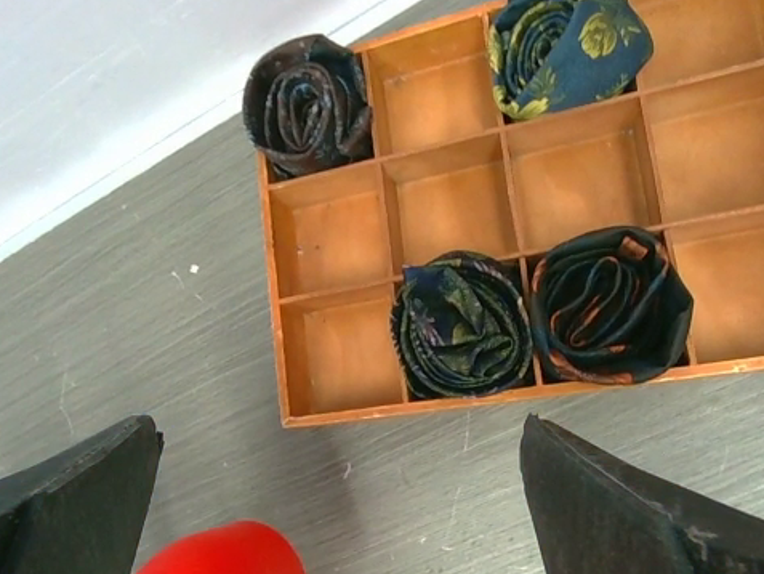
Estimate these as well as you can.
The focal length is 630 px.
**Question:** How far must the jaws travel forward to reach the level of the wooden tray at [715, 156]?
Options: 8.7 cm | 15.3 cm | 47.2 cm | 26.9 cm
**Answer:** 26.9 cm

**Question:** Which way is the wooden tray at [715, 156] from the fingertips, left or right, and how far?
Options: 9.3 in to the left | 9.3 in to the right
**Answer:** 9.3 in to the right

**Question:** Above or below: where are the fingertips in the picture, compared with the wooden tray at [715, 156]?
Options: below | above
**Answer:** below

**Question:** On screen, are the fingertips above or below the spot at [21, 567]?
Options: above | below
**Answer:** above

